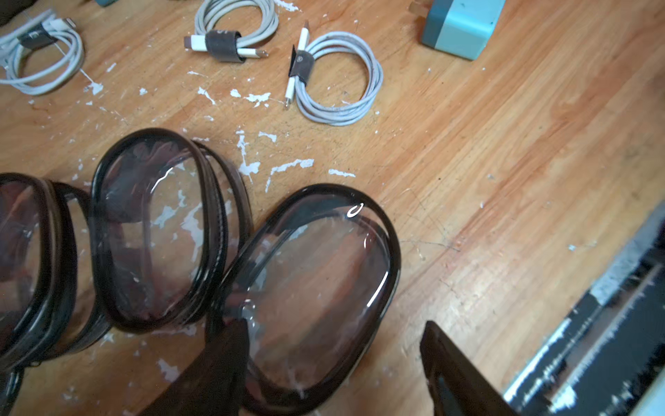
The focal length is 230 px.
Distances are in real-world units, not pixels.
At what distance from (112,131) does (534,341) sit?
1.021 feet

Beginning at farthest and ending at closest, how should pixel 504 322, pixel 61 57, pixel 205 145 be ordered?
pixel 61 57
pixel 205 145
pixel 504 322

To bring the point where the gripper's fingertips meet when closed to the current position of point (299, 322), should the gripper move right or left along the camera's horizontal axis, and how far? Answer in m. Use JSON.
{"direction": "left", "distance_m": 0.021}

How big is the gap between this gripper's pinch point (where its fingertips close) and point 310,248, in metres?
0.057

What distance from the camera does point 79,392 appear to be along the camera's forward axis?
13.8 centimetres

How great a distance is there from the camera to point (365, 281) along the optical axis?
0.137 metres

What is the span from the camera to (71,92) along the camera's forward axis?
0.194 metres

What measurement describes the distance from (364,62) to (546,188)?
0.488 feet

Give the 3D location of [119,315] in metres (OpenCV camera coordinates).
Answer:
(-0.111, 0.055, 0.119)

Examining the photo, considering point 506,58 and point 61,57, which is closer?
point 506,58

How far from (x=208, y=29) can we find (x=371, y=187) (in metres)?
0.187

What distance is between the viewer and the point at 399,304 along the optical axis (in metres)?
0.136

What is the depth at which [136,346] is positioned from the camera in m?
0.142

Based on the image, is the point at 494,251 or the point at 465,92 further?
the point at 465,92

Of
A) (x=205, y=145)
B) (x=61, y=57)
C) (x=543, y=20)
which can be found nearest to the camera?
(x=205, y=145)

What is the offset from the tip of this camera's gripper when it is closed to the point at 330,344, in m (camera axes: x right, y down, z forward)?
(-0.004, 0.025, 0.035)

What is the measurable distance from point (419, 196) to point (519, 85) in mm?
107

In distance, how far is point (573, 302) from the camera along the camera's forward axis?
0.426 feet

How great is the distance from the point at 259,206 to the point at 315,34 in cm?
14.1

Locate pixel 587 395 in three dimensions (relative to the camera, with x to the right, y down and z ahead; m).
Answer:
(0.128, 0.093, 0.119)

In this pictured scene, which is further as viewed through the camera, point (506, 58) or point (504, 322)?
point (506, 58)

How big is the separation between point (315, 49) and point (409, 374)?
8.15 inches

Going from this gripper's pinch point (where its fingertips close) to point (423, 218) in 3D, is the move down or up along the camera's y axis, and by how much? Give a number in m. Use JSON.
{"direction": "up", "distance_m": 0.040}

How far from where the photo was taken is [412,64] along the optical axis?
0.175 metres

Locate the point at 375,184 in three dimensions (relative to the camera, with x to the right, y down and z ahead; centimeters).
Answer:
(2.6, -1.0, 15.5)

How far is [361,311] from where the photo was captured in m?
0.133

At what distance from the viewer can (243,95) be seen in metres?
0.181
